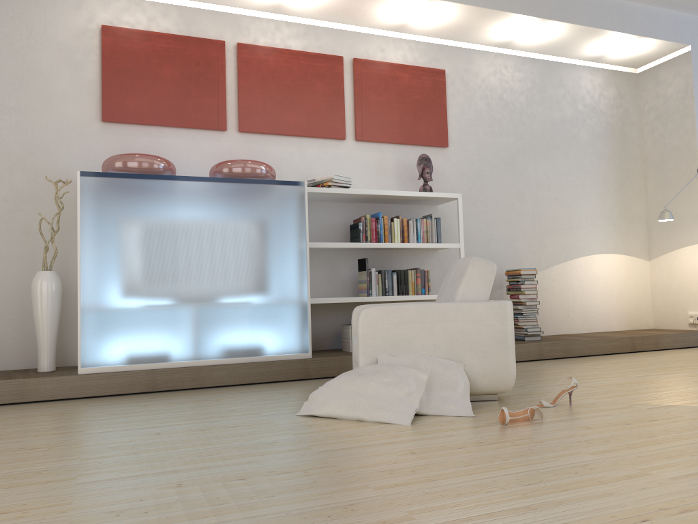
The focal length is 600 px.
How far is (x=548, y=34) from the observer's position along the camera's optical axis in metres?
6.15

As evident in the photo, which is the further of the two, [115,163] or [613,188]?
[613,188]

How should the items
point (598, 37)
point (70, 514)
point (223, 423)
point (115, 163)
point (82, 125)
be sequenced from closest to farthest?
point (70, 514)
point (223, 423)
point (115, 163)
point (82, 125)
point (598, 37)

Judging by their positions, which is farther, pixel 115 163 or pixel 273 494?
pixel 115 163

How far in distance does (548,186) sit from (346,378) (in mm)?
4220

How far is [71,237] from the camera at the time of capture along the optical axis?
15.6 ft

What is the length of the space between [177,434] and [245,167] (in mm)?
2407

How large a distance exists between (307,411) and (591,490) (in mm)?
1675

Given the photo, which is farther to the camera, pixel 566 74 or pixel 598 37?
pixel 566 74

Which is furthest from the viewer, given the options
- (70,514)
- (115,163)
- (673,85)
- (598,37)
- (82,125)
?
(673,85)

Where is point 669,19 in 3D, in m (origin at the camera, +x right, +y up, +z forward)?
(3.42, 2.58, 6.44)

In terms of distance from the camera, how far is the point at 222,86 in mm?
5257

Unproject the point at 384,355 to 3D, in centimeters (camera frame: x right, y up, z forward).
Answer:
(20, -52, 338)

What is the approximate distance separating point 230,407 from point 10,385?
5.04 feet

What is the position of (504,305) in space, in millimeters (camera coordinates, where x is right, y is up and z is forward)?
(883, -246, 3442)

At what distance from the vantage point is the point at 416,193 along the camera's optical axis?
17.8 ft

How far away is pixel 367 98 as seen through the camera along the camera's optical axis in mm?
5774

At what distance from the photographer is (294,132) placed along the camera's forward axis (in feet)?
18.0

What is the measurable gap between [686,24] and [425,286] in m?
4.20

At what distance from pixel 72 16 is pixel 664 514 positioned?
5.20 metres

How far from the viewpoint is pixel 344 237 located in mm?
5628

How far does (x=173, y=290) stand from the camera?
4366 millimetres

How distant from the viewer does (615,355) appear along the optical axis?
5.79 metres
